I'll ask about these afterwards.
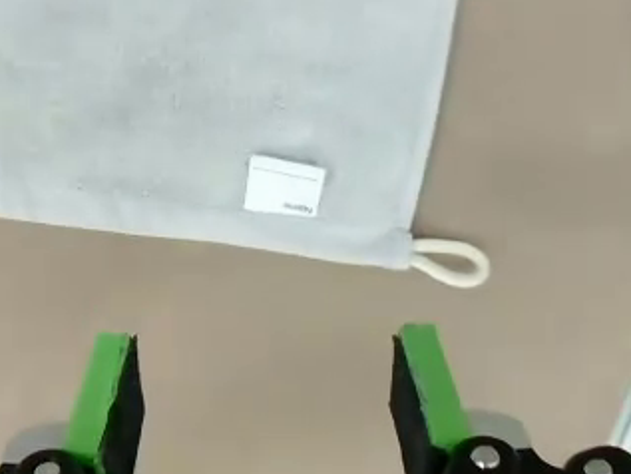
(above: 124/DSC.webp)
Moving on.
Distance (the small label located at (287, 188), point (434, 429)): 194 mm
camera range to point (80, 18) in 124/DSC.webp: 272 mm
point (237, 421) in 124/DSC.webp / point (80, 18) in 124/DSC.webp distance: 201 mm
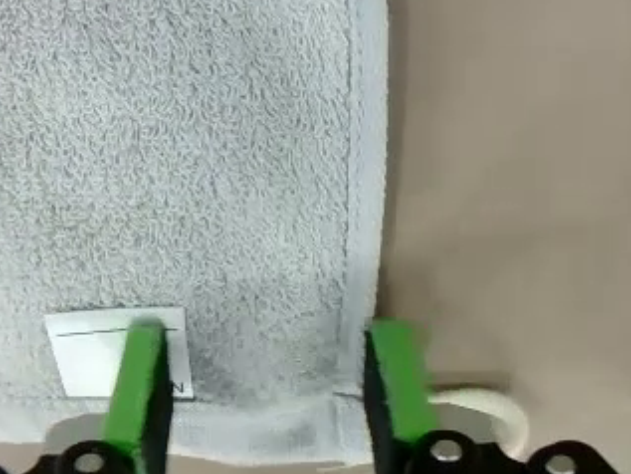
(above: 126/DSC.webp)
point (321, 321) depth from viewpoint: 157 mm
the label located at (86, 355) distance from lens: 159 mm
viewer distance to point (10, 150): 136 mm
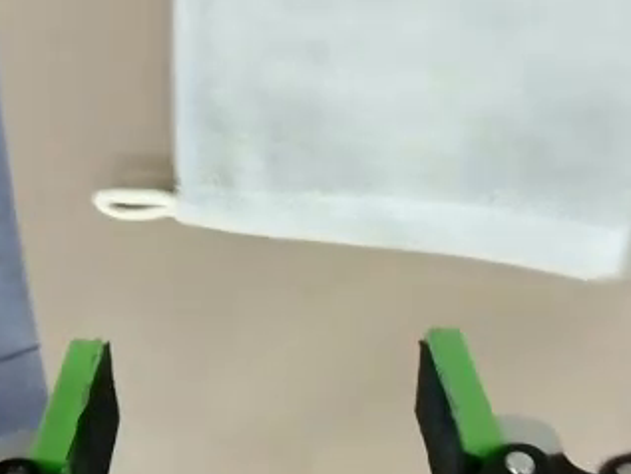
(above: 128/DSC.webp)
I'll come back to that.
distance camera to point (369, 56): 255 mm
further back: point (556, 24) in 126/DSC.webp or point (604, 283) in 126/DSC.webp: point (604, 283) in 126/DSC.webp
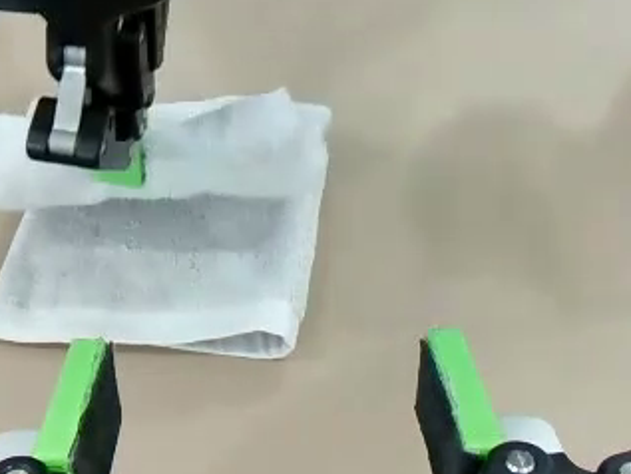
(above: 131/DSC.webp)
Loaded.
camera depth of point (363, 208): 434 mm
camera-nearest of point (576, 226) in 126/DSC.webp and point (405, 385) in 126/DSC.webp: point (405, 385) in 126/DSC.webp
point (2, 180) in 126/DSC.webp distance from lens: 139 mm
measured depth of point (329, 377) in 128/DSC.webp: 323 mm
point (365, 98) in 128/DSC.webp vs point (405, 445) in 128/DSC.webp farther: point (405, 445) in 128/DSC.webp
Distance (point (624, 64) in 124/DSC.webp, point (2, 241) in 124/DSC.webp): 287 mm
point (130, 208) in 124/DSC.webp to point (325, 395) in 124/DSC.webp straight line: 128 mm
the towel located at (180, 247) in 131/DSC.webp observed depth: 415 mm
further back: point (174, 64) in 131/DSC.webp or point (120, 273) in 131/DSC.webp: point (174, 64) in 131/DSC.webp
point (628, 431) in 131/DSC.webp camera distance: 346 mm
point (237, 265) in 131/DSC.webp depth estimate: 408 mm
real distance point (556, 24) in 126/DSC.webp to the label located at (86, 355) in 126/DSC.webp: 123 mm
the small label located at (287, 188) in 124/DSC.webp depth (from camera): 302 mm
